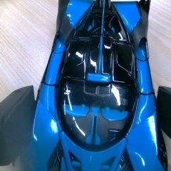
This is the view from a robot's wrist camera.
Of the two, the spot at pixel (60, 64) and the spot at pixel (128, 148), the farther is the spot at pixel (60, 64).
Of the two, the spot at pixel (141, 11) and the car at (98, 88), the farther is the spot at pixel (141, 11).
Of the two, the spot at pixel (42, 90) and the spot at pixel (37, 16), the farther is the spot at pixel (37, 16).
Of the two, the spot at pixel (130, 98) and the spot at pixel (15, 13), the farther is the spot at pixel (15, 13).
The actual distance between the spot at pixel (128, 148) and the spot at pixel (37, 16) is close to 141mm.
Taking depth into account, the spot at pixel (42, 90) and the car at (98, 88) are 31mm apart.
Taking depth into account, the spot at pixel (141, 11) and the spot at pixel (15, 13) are 119mm apart.
